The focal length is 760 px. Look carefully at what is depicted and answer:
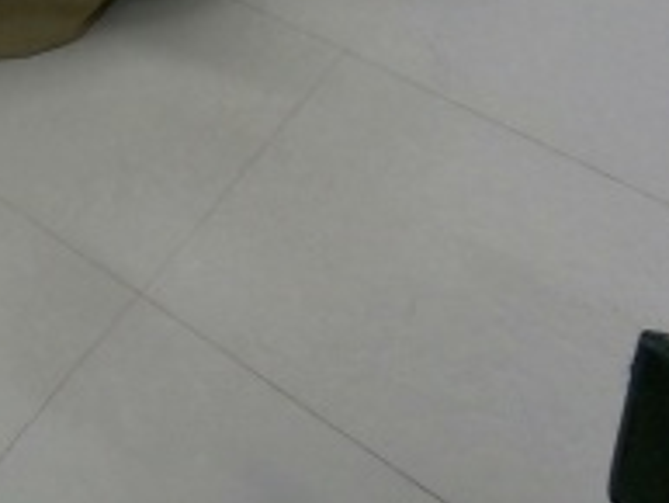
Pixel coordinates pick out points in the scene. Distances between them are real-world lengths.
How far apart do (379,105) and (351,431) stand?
9.2 centimetres

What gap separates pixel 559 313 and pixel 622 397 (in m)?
0.023

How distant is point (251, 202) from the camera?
0.654 feet

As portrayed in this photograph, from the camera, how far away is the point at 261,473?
0.165m

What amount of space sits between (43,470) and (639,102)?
0.585 feet

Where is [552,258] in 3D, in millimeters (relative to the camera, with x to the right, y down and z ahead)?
(51, 2, 196)

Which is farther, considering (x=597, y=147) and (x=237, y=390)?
(x=597, y=147)

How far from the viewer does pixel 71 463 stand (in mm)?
163

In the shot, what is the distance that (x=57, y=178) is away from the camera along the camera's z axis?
200 millimetres

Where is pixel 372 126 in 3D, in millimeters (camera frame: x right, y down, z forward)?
(9, -33, 213)

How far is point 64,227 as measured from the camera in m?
0.192

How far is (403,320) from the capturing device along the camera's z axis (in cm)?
18.6

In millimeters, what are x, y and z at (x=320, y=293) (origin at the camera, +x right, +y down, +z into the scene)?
(-4, 10, 188)

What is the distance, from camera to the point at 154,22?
22.8cm

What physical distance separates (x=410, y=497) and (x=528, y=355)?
1.72 inches

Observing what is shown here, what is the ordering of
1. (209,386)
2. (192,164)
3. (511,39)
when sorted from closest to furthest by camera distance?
1. (209,386)
2. (192,164)
3. (511,39)

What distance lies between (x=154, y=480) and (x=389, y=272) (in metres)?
0.076

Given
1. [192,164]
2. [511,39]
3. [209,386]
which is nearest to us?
[209,386]

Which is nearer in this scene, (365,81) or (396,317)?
(396,317)

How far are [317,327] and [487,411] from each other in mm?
42

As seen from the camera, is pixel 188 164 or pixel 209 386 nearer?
pixel 209 386

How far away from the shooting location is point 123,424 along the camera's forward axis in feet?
0.553

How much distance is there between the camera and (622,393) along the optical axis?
0.180 m
